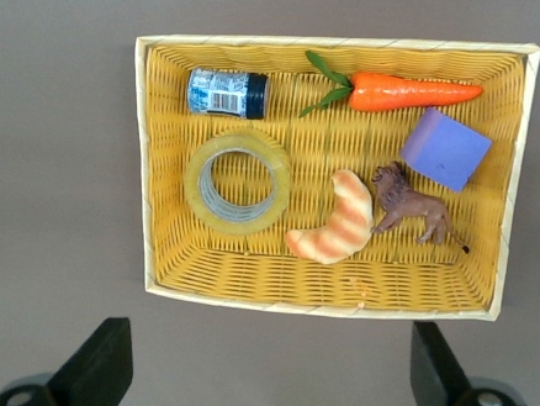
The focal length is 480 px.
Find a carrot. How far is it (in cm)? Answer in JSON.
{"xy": [371, 91], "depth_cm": 48.7}
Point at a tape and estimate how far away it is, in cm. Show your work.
Location: (226, 217)
Endpoints: (184, 181), (290, 181)
Apparent size = 290 - 184 = 106 px
Real size ≈ 11.2 cm
Distance from the camera = focal length * real size / apparent size = 480 * 11.2 / 106 = 50.7 cm
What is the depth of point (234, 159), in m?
0.546
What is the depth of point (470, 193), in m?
0.530
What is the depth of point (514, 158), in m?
0.468
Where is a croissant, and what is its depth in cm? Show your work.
Location: (327, 243)
Endpoints: (309, 258), (367, 187)
Apparent size = sqrt((367 - 309)^2 + (258 - 187)^2) = 92 px
Real size ≈ 10.4 cm
Distance from the camera = focal length * real size / apparent size = 480 * 10.4 / 92 = 54.3 cm
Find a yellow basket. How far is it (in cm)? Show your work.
Location: (398, 279)
Endpoints: (142, 171), (516, 182)
Apparent size = sqrt((516 - 142)^2 + (182 - 171)^2) = 374 px
Real size ≈ 38.2 cm
Distance from the camera = focal length * real size / apparent size = 480 * 38.2 / 374 = 49.0 cm
